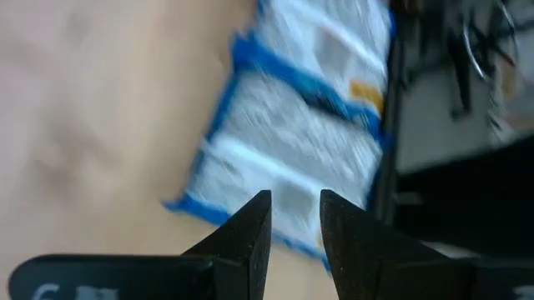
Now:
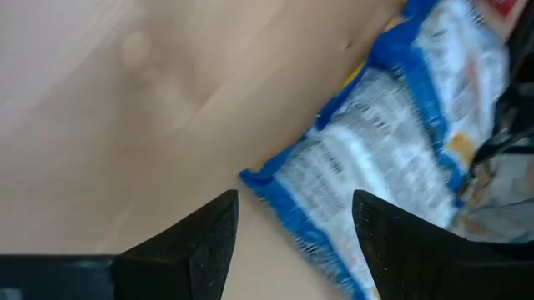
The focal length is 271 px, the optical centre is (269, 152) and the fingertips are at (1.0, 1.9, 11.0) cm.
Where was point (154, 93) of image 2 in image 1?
[76, 177]
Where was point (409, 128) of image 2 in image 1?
[285, 108]
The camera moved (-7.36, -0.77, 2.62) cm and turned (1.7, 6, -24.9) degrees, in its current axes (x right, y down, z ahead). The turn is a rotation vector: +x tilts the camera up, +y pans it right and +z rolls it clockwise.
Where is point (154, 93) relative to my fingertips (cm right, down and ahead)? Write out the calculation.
Match in image 1: (76, 177)
Lens distortion: small
Without the rotation = (76, 177) rotated by (-1.7, -6, 24.9) degrees = (37, 90)
Disparity in x = 37 - 154 = -117 px
Pixels from centre = 37 - 269 = -232 px
Depth = (focal length * move right - pixels from centre * move ahead) / disparity = (271 * (-7.36) - (-232) * 2.62) / (-117) = (-1994.56 - (-607.84)) / (-117) = -1386.72 / (-117) = 11.9 cm
Right of the camera = (x - centre x) * depth / focal length = (154 - 269) * 11.9 / 271 = -5.0 cm
Down from the camera = (y - centre y) * depth / focal length = (93 - 152) * 11.9 / 271 = -2.6 cm
Offset = (right, down, depth) - fingertips = (-5.0, -2.6, 11.9) - (1.0, 1.9, 11.0) = (-6.0, -4.5, 0.9) cm
Between the fingers? no
